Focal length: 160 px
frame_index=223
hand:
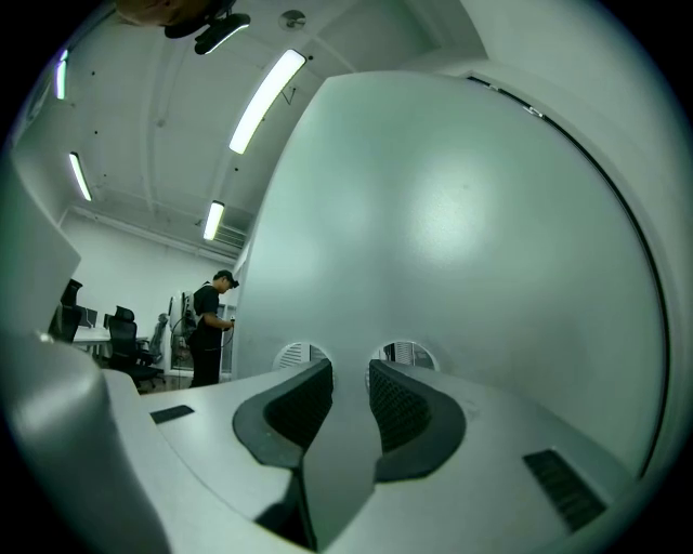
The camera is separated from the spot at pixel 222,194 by 2.59 metres.
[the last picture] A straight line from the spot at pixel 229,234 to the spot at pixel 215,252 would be 0.72 metres long.
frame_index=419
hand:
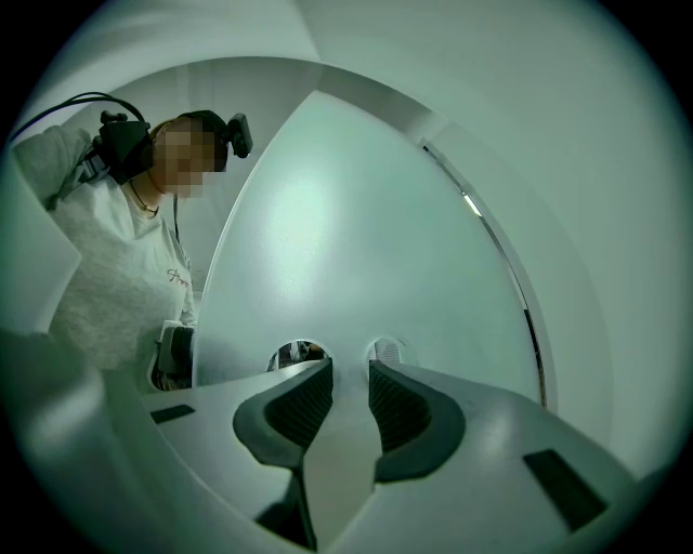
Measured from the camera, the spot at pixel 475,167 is 0.60 metres away.
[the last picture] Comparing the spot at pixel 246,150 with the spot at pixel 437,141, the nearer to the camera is the spot at pixel 246,150.
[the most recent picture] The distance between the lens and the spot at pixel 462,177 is 0.68 metres.
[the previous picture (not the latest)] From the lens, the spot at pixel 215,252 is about 3.46 metres away.
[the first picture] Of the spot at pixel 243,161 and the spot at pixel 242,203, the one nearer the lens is the spot at pixel 243,161.
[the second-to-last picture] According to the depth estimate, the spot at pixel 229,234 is 3.30 metres from the camera.
